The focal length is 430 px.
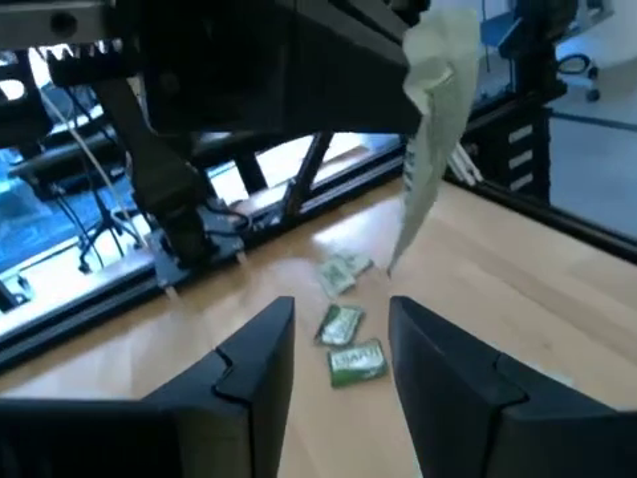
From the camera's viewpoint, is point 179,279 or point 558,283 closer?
point 558,283

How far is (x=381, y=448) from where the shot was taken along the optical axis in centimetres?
31.9

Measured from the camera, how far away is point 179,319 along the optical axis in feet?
1.722

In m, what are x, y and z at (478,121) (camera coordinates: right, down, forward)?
(0.252, -0.186, 0.698)

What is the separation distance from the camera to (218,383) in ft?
0.206

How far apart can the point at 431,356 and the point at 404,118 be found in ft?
0.184

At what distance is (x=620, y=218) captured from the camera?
170.6cm

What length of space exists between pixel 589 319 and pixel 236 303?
1.175 feet

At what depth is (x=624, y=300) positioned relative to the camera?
1.215 feet

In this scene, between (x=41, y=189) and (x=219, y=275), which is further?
(x=41, y=189)

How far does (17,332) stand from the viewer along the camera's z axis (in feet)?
1.874

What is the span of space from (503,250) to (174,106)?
418mm

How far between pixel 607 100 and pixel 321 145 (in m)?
2.658

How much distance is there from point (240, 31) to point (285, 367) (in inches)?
3.36

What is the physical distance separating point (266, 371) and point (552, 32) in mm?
782

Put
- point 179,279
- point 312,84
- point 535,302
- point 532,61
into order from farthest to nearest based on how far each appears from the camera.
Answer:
point 532,61 → point 179,279 → point 535,302 → point 312,84

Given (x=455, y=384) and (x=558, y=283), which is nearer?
(x=455, y=384)

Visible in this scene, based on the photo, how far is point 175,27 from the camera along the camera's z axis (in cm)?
11.3

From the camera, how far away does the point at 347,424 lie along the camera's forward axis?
0.343 metres

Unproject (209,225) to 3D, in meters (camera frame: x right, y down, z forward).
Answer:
(-0.166, -0.021, 0.642)

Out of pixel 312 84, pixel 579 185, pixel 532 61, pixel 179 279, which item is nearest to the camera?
pixel 312 84

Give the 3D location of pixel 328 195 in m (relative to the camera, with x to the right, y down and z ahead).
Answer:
(0.014, -0.064, 0.646)

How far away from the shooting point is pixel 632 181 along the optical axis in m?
1.875
